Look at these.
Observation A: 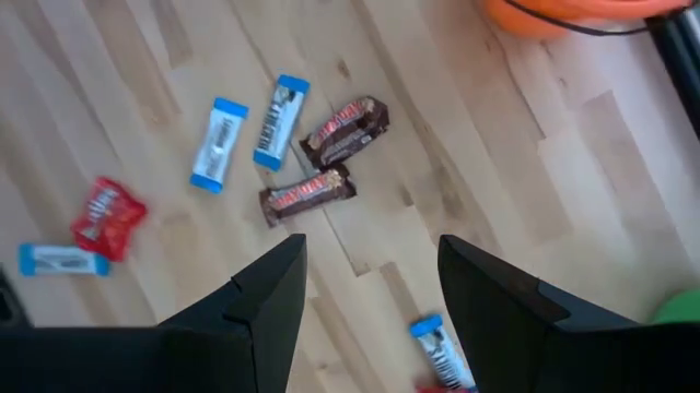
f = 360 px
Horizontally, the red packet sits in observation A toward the left.
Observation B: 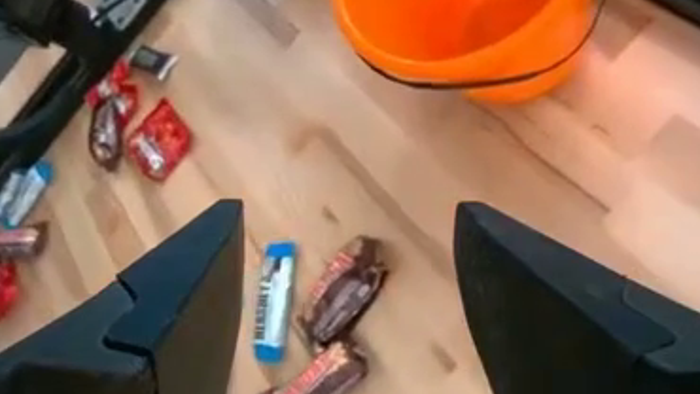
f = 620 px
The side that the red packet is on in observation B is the left.
